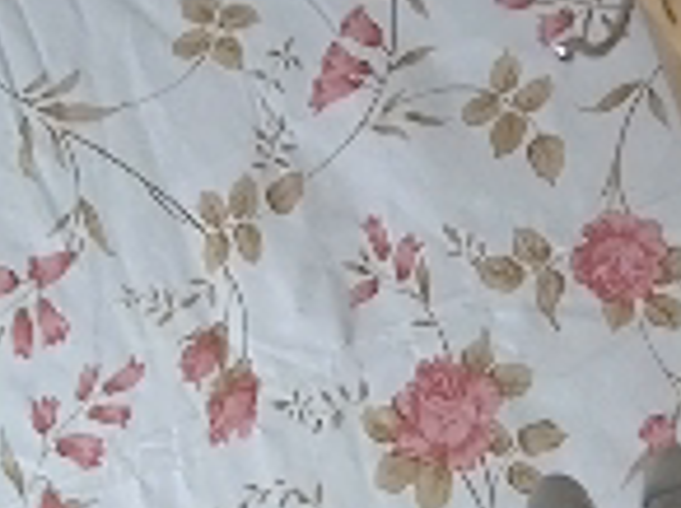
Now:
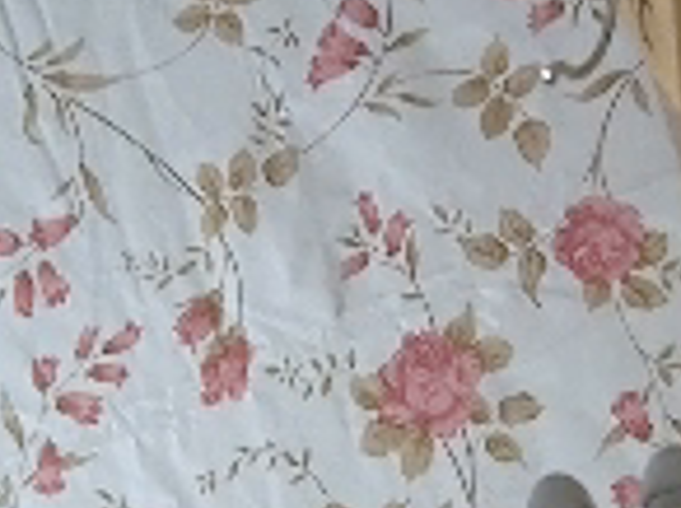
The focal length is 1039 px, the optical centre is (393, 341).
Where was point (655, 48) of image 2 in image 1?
[680, 24]
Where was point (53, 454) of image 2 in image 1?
[54, 500]
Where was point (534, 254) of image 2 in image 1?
[550, 273]
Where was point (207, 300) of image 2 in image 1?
[211, 333]
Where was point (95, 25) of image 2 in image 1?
[91, 55]
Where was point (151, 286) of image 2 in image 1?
[153, 321]
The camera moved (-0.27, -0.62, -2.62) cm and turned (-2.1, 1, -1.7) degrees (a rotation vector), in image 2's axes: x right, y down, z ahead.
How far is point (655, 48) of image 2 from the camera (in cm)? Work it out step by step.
Same point in image 1: (680, 24)
Lens distortion: small, but non-square pixels can throw off triangulation
Depth ~ 26.4 cm
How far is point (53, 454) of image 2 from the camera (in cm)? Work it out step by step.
Same point in image 1: (54, 500)
Lens distortion: small, but non-square pixels can throw off triangulation
Depth ~ 60.2 cm
